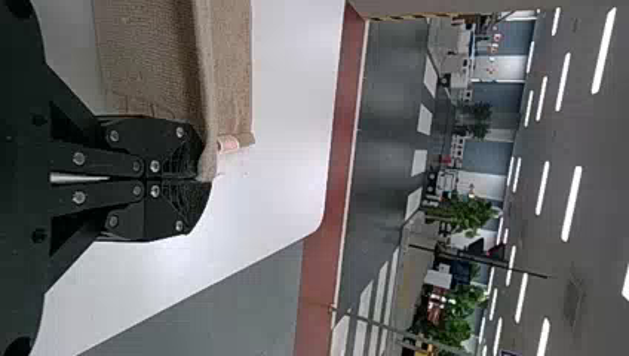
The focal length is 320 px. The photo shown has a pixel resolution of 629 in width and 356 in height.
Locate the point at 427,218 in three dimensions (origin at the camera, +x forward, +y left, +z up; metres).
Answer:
(8.675, -2.930, -1.138)

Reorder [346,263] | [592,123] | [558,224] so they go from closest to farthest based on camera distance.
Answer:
[346,263]
[592,123]
[558,224]

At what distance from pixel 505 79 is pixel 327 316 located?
1144.8 cm

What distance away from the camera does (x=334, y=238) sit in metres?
3.072

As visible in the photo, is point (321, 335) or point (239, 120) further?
point (321, 335)

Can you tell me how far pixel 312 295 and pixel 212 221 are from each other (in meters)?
2.580

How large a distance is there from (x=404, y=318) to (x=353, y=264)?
17.421ft

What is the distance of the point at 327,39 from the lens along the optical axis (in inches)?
22.65

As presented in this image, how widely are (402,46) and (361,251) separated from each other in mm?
2823

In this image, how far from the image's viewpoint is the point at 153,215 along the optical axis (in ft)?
0.549

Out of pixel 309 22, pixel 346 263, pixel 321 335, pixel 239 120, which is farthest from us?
pixel 346 263

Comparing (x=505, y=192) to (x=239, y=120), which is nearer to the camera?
(x=239, y=120)

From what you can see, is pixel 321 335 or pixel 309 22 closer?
pixel 309 22

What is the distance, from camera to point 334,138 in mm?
2731

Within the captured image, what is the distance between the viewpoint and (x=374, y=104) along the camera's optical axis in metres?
3.631

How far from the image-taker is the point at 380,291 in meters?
5.230

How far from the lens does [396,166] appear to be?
5123 mm

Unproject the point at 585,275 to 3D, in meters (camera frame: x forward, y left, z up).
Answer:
(4.367, -3.638, -1.349)

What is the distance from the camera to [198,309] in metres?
1.504

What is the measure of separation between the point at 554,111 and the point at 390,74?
18.802ft

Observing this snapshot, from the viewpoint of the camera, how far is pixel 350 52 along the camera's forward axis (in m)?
2.785

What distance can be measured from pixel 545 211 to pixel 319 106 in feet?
26.296

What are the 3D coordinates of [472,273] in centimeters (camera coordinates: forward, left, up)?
(1183.7, -566.0, -359.0)
